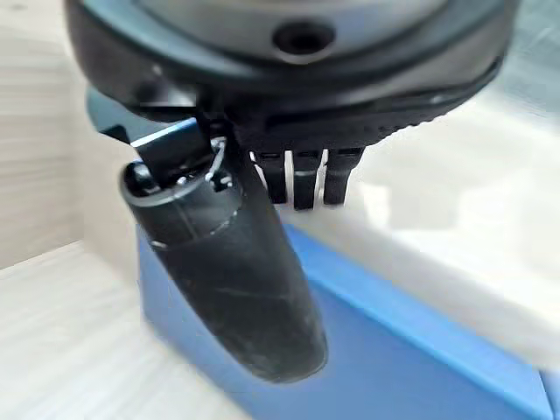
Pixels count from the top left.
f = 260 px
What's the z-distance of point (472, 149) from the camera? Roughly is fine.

0.14 meters

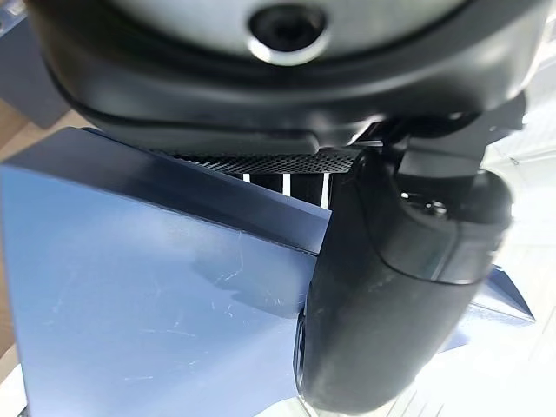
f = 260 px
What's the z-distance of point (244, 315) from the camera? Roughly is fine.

0.10 meters

